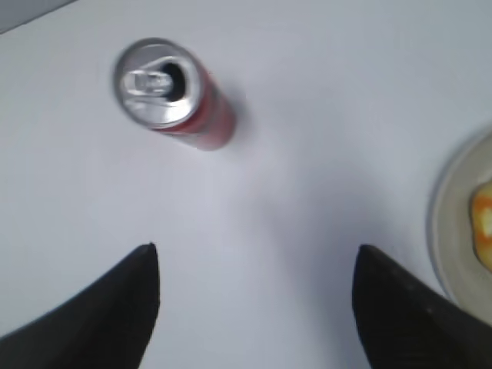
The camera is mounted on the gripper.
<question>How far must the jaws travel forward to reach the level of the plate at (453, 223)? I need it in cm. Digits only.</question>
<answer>17.6</answer>
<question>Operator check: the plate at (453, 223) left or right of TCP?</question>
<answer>right</answer>
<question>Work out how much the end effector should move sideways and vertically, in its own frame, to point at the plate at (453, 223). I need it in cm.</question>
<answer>16.7 right / 7.8 down</answer>
